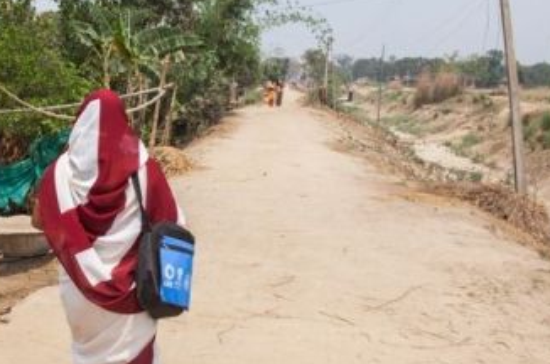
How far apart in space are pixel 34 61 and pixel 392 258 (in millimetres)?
7518

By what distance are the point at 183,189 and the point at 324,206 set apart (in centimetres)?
296

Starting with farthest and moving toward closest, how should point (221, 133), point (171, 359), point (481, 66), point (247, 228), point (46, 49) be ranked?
point (481, 66)
point (221, 133)
point (46, 49)
point (247, 228)
point (171, 359)

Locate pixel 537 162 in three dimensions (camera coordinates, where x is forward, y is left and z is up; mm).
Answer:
(29997, -9064, 684)

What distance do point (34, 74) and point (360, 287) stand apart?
7851 mm

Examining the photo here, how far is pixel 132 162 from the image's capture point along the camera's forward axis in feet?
12.8

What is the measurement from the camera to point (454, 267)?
31.0 feet

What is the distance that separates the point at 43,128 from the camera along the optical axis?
46.0 feet

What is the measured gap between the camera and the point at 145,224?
393cm

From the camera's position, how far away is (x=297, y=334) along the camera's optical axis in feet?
22.4

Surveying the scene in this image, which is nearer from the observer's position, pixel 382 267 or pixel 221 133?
pixel 382 267

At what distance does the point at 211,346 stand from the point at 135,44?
541 inches

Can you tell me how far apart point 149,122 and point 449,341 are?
15371 mm

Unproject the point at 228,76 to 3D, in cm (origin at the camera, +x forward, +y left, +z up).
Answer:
(3178, 179, 402)

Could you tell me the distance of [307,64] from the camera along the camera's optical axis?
2445 inches

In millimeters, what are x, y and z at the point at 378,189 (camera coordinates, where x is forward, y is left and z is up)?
(15149, -1830, -132)

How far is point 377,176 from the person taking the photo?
17.5 m

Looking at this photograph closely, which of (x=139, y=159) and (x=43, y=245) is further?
(x=43, y=245)

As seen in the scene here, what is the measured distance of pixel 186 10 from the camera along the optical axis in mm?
28333

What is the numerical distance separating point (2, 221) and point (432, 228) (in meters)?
5.69

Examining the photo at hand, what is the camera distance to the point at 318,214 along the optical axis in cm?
1233

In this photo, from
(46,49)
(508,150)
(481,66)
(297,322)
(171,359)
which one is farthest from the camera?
(481,66)
